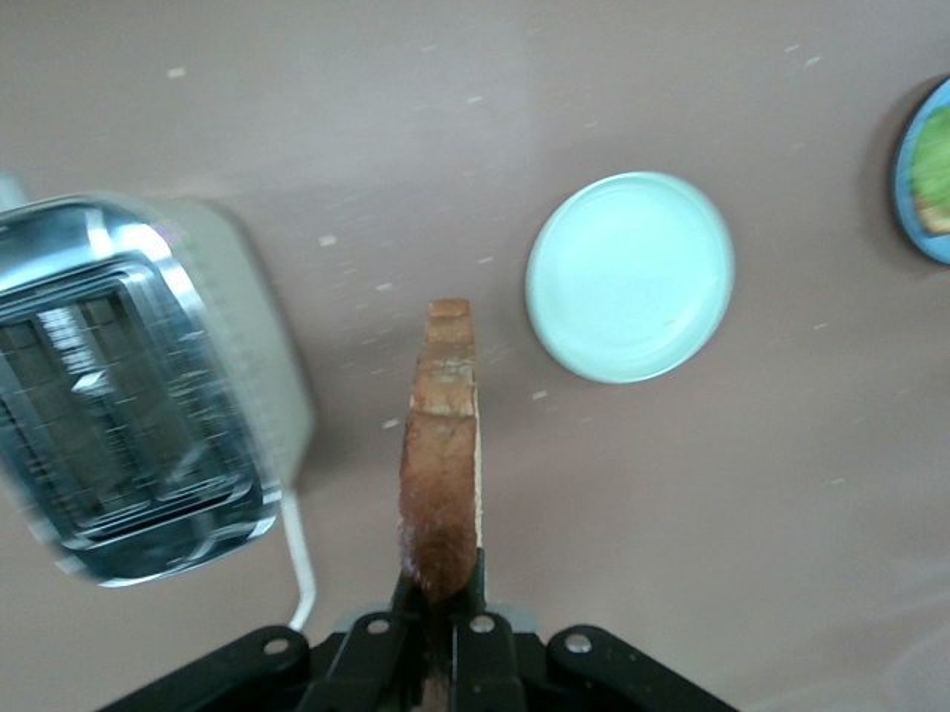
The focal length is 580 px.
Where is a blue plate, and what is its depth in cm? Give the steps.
Pixel: (628, 285)
Edges: (629, 174), (629, 381)
Size in pixels = 381 - 174 = 207 px
True size ≈ 19.8 cm
Distance from the camera = focal length * true size / size in pixels = 580 * 19.8 / 207 = 55.5 cm
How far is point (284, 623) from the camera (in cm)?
60.9
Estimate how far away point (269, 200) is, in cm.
50.3
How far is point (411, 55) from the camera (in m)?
0.489
